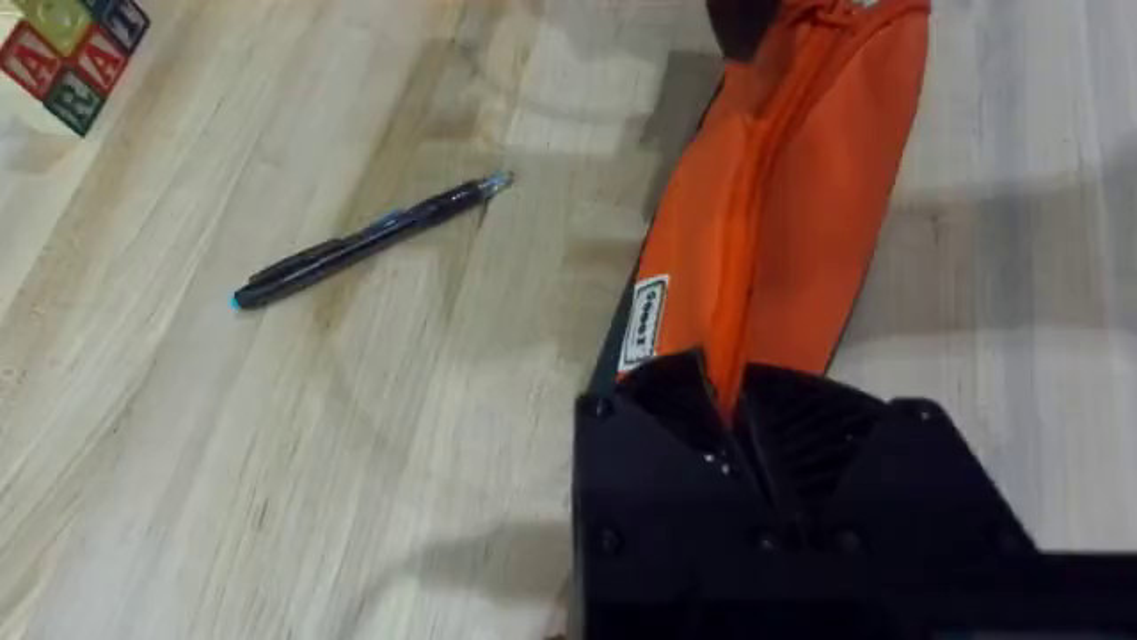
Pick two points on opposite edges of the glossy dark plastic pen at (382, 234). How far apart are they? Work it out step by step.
Actual span ~ 14.7 cm
Opposite edges: (231, 301), (512, 178)
Span in pixels = sqrt((512 - 231)**2 + (301 - 178)**2) = 307 px
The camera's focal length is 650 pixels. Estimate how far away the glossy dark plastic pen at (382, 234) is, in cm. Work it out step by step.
Distance from the camera = focal length * actual span / span in pixels = 650 * 14.7 / 307 = 31.1 cm
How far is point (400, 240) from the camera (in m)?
0.319
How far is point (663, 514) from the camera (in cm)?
11.4
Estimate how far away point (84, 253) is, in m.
0.335
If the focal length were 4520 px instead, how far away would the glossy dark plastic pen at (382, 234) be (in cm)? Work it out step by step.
Distance from the camera = focal length * actual span / span in pixels = 4520 * 14.7 / 307 = 216.4 cm
